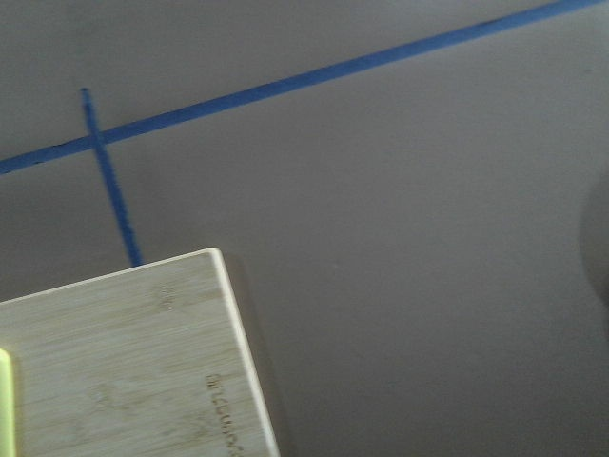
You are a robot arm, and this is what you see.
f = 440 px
[request] The spot at pixel x=182, y=414 is less than 20 centimeters from camera, true? Answer in JSON.
[reply] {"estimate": false}
[request] does the spot at pixel x=269, y=241 sit further than 20 centimeters away from the lens
Answer in JSON.
[reply] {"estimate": true}
[request] Find the depth of the spot at pixel x=503, y=277. Measure in cm. Answer in JSON.
[reply] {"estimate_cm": 33.0}
[request] For this image, determine the depth of the spot at pixel x=294, y=148. Measure in cm. Answer in JSON.
[reply] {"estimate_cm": 32.6}
